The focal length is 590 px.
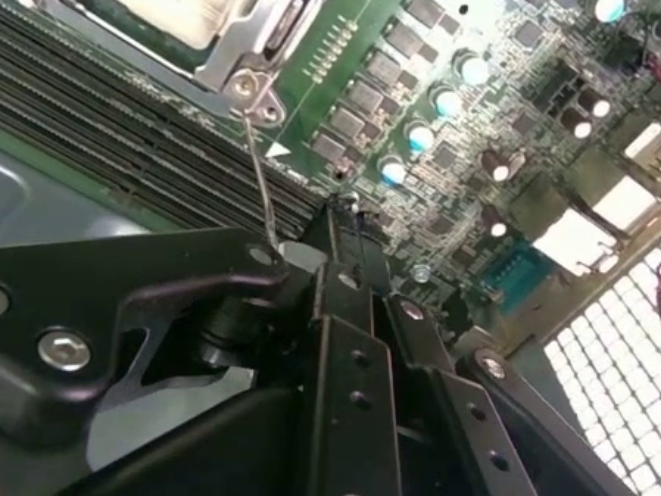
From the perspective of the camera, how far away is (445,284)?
0.233 meters

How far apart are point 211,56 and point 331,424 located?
13.8 centimetres

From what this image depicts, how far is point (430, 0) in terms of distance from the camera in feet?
0.581

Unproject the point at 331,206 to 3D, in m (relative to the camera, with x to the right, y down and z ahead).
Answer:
(0.000, -0.011, 0.156)

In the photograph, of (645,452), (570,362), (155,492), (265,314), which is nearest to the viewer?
(155,492)

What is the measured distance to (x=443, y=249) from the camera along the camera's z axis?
0.225 metres

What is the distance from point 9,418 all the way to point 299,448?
3.4 centimetres

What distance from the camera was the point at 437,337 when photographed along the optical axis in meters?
0.119

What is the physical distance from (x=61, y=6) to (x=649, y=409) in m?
0.203

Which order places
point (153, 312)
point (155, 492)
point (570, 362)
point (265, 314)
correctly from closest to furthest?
point (155, 492) → point (153, 312) → point (265, 314) → point (570, 362)

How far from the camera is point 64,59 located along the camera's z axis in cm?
18.3

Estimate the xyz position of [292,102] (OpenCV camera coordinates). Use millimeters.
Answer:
(-13, -48, 194)

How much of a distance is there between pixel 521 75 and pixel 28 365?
0.571 feet

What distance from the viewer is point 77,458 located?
0.221 ft

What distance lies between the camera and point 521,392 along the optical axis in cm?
11.3

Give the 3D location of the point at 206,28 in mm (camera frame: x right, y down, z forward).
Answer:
(-37, -65, 175)

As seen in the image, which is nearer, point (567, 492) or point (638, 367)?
point (567, 492)

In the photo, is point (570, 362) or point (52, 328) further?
point (570, 362)

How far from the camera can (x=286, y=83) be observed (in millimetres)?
191

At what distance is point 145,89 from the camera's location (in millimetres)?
189

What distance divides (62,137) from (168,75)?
0.044 metres

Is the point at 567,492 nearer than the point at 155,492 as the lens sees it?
No

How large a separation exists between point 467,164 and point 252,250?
0.391 feet
